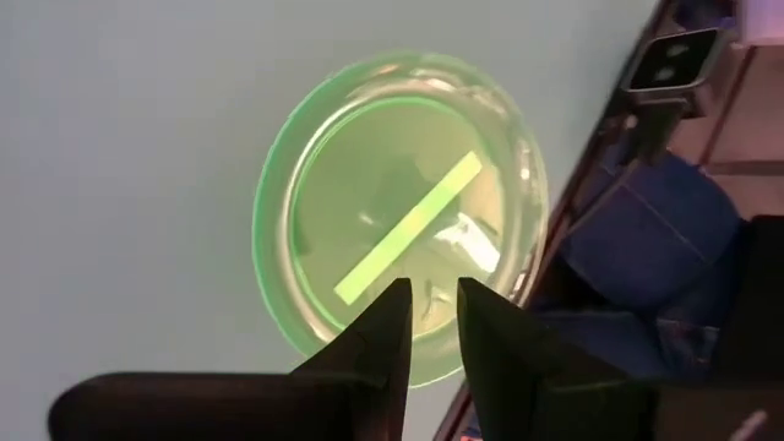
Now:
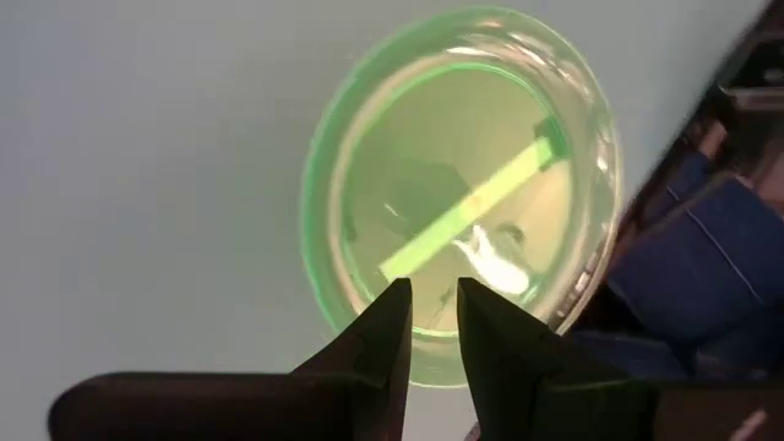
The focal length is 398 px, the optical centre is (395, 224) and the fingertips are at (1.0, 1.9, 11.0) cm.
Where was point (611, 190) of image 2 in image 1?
[536, 196]
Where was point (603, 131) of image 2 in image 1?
[521, 142]
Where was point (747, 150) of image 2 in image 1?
[651, 139]
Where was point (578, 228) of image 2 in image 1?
[513, 232]
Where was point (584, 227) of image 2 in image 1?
[518, 231]
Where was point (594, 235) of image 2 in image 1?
[526, 240]
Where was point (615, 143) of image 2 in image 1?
[534, 151]
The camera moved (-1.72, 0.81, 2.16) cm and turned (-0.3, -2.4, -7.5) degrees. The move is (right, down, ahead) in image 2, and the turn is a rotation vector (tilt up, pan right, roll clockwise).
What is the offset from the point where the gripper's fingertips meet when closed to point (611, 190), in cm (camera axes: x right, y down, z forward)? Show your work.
Match in image 1: (536, 196)
Lens distortion: small
Without the rotation = (536, 196) rotated by (0.3, 2.4, 7.5) degrees = (558, 213)
Parallax in x = 558 - 611 = -53 px
Pixels from centre = 558 - 395 = 163 px
Depth = (focal length * move right - pixels from centre * move ahead) / parallax = (398 * (-1.72) - 163 * 2.16) / (-53) = (-684.56 - 352.08) / (-53) = -1036.64 / (-53) = 19.6 cm
Right of the camera = (x - centre x) * depth / focal length = (611 - 395) * 19.6 / 398 = 10.6 cm
Down from the camera = (y - centre y) * depth / focal length = (190 - 224) * 19.6 / 398 = -1.7 cm
Offset = (right, down, depth) - fingertips = (10.6, -1.7, 19.6) - (1.0, 1.9, 11.0) = (9.6, -3.6, 8.6) cm
Would the fingertips close on that exact spot? no
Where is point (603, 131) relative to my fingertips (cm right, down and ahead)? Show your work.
Match in image 1: (521, 142)
Lens distortion: small
Without the rotation = (521, 142) rotated by (0.3, 2.4, 7.5) degrees = (550, 157)
Parallax in x = 550 - 603 = -53 px
Pixels from centre = 550 - 395 = 155 px
Depth = (focal length * move right - pixels from centre * move ahead) / parallax = (398 * (-1.72) - 155 * 2.16) / (-53) = (-684.56 - 334.8) / (-53) = -1019.36 / (-53) = 19.2 cm
Right of the camera = (x - centre x) * depth / focal length = (603 - 395) * 19.2 / 398 = 10.0 cm
Down from the camera = (y - centre y) * depth / focal length = (131 - 224) * 19.2 / 398 = -4.5 cm
Offset = (right, down, depth) - fingertips = (10.0, -4.5, 19.2) - (1.0, 1.9, 11.0) = (9.0, -6.4, 8.2) cm
Would the fingertips close on that exact spot? no
